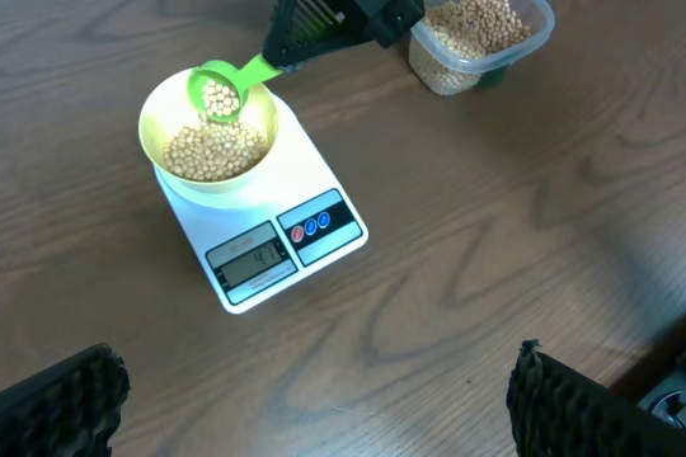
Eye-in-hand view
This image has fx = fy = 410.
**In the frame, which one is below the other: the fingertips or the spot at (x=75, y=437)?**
The spot at (x=75, y=437).

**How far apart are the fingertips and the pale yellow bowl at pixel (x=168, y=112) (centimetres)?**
34.2

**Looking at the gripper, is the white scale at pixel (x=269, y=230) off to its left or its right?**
left

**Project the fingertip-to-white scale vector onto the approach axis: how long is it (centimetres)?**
27.1

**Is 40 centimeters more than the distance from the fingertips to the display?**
Yes.

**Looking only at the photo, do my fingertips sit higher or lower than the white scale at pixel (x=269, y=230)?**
Lower.

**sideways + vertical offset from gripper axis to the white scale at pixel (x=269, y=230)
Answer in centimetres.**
4.8 left, 9.6 down

